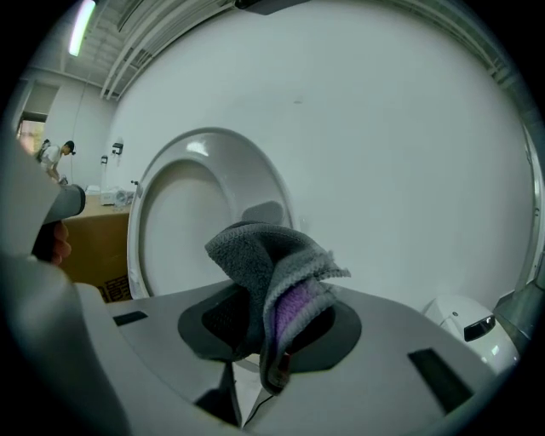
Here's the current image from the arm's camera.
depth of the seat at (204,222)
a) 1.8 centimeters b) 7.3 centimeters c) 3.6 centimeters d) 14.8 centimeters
d
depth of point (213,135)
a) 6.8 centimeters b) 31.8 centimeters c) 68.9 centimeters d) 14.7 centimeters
d
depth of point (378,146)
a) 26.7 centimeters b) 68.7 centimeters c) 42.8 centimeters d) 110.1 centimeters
a
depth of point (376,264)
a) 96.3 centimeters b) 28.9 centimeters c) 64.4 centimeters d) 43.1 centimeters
b
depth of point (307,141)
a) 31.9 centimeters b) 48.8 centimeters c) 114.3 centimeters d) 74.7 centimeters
a
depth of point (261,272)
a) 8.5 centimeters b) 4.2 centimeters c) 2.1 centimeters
a
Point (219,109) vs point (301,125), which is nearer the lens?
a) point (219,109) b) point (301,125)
b
